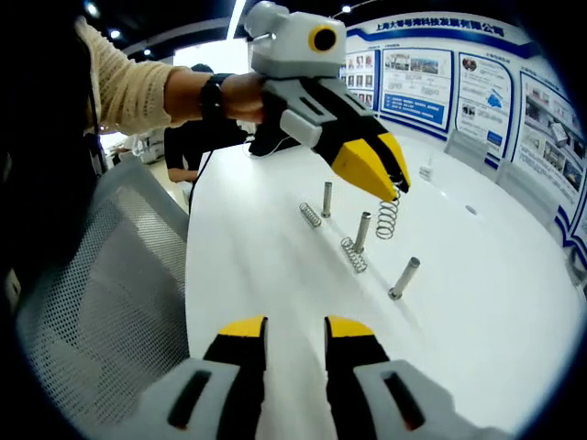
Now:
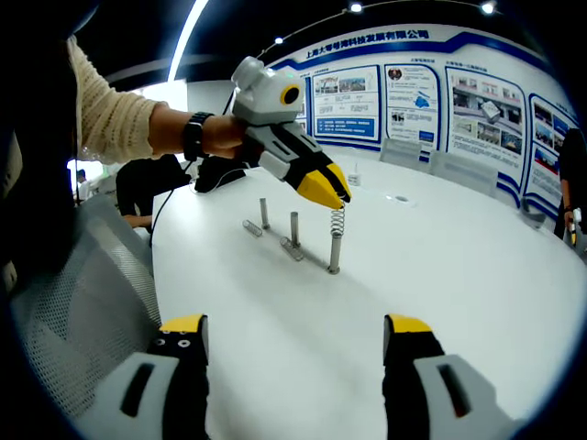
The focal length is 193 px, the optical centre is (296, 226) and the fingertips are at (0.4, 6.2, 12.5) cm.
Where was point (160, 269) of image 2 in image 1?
[196, 244]
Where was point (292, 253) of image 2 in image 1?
[353, 260]
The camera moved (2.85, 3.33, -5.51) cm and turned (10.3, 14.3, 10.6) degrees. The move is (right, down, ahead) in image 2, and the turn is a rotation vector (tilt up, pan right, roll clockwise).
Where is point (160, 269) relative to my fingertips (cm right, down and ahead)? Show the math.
In image 1: (196, 244)
Lens distortion: too large to triangulate
Depth by eye ~ 25.2 cm
Right of the camera ~ -22.0 cm
Down from the camera ~ 6.9 cm
From the fingertips = (right, down, depth) - fingertips = (-22.0, 6.9, 25.2) - (0.4, 6.2, 12.5) = (-22.4, 0.7, 12.7) cm
Is that point where the fingertips would close? no
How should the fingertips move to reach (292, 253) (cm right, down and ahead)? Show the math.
In image 1: (353, 260)
Lens distortion: small
Without the rotation = (353, 260) rotated by (-10.3, -14.3, -10.6) degrees = (313, 288)
Shift in y = 288 - 253 = 35 px
Pixels from centre = 288 - 226 = 62 px
Depth = (focal length * move down - pixels from centre * move ahead) / shift = (193 * 3.33 - 62 * (-5.51)) / 35 = (642.69 - (-341.62)) / 35 = 984.31 / 35 = 28.1 cm
Right of the camera = (x - centre x) * depth / focal length = (292 - 296) * 28.1 / 193 = -0.6 cm
Down from the camera = (y - centre y) * depth / focal length = (253 - 226) * 28.1 / 193 = 3.9 cm
From the fingertips = (right, down, depth) - fingertips = (-0.6, 3.9, 28.1) - (0.4, 6.2, 12.5) = (-1.0, -2.3, 15.6) cm
Is that point where the fingertips would close? no
